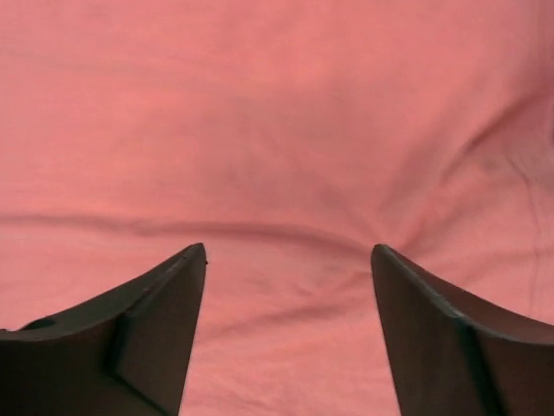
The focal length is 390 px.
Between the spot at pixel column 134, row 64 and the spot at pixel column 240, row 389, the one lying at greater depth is the spot at pixel column 240, row 389.
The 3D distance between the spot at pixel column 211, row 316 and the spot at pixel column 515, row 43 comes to 245 mm.
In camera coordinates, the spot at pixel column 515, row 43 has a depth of 200 mm.
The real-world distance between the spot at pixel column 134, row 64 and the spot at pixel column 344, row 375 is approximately 241 mm.
